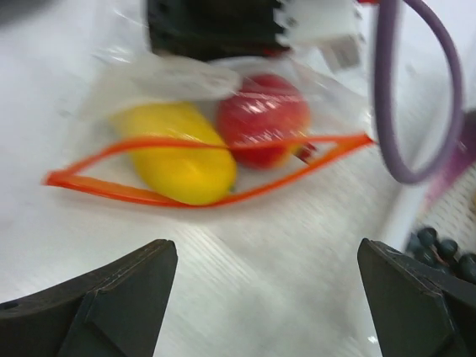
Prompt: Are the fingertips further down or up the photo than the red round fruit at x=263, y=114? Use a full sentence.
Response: The fingertips are further down in the photo.

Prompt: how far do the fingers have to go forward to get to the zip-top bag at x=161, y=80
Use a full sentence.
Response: Moving straight along its axis, the tool tip reaches the level of the zip-top bag at x=161, y=80 after 0.124 m.

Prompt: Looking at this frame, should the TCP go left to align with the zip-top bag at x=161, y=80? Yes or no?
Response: Yes.

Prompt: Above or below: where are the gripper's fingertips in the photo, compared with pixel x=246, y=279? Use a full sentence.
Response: In the photo, the gripper's fingertips are above pixel x=246, y=279.

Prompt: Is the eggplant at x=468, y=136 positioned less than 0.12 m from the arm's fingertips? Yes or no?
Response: No.

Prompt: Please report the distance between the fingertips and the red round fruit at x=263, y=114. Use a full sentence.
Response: From the fingertips, the distance to the red round fruit at x=263, y=114 comes to 0.125 m.

